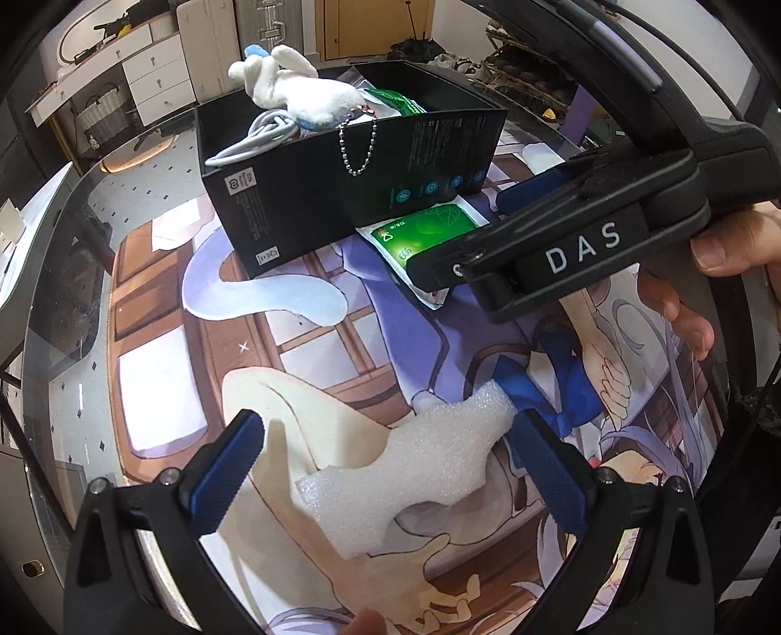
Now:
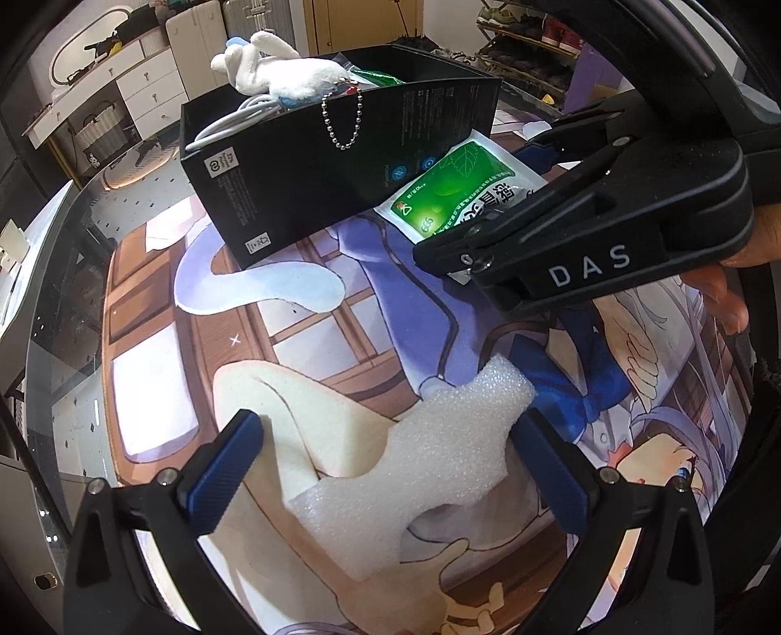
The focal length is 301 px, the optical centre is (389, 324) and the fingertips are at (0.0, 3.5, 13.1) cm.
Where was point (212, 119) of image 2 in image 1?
[231, 135]
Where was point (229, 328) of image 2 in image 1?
[238, 335]
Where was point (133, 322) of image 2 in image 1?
[140, 321]
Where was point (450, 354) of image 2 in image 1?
[440, 372]
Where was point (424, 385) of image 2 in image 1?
[416, 397]
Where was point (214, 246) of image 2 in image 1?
[222, 252]
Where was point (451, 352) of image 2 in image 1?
[441, 370]
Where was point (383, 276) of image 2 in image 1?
[383, 295]
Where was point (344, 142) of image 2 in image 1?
[356, 168]
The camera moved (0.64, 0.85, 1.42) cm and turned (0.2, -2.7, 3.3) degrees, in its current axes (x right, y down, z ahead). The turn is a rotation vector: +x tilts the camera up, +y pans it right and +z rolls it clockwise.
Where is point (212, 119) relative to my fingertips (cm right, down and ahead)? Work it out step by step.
In image 1: (231, 135)
Lens distortion: too large to triangulate
Depth ≈ 14.8 cm
Right of the camera ≈ -12.6 cm
Down from the camera ≈ -14.6 cm
Offset = (right, down, depth) − fingertips = (-12.6, -14.6, 14.8) − (0.0, 3.5, 13.1) = (-12.6, -18.1, 1.7) cm
Between the fingers? no
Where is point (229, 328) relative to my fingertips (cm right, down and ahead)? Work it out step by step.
In image 1: (238, 335)
Lens distortion: large, but it mostly cancels out here
Corrected for the turn = (238, 335) rotated by (-0.2, 2.7, -3.3) degrees = (256, 344)
Disparity in x = 256 − 229 = 27 px
Pixels from centre = 256 − 389 = -133 px
Depth = (focal length × move right − pixels from centre × move ahead) ÷ disparity = (301 × 0.64 − (-133) × 1.42) ÷ 27 = (192.64 − (-188.86)) ÷ 27 = 381.5 ÷ 27 = 14.1 cm
Right of the camera ≈ -8.3 cm
Down from the camera ≈ 0.2 cm
Offset = (right, down, depth) − fingertips = (-8.3, 0.2, 14.1) − (0.0, 3.5, 13.1) = (-8.3, -3.3, 1.0) cm
Between the fingers? no
